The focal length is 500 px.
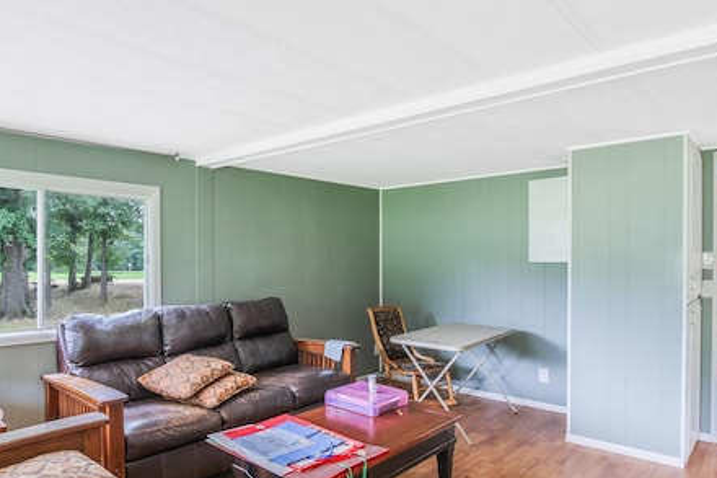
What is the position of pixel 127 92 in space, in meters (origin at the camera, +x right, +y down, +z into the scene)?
(-1.16, -0.73, 2.41)

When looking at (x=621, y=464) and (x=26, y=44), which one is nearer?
(x=26, y=44)

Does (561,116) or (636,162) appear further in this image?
(636,162)

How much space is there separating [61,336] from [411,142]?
8.87 feet

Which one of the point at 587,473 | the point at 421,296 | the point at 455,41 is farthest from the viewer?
the point at 421,296

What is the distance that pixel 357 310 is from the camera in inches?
218

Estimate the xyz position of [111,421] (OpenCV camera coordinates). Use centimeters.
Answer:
(-121, 90, 226)

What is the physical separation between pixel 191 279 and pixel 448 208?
2775 mm

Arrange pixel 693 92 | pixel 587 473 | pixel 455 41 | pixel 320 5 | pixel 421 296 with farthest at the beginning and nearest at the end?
pixel 421 296
pixel 587 473
pixel 693 92
pixel 455 41
pixel 320 5

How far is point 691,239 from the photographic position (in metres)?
3.60

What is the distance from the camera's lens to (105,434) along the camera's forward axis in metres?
2.16

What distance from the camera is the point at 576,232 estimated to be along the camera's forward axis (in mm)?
3897

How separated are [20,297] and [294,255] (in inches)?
95.6

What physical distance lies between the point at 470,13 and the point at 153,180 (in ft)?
8.94

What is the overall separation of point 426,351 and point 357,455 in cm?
349

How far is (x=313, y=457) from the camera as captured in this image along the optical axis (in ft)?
6.56

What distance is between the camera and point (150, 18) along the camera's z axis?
5.62 feet

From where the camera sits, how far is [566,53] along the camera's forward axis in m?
2.22

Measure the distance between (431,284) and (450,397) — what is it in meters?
1.30

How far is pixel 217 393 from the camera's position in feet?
9.55

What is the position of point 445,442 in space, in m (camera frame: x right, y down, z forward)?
(0.46, 1.09, 2.68)

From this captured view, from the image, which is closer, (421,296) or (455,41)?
(455,41)

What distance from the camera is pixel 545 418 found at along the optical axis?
439 centimetres
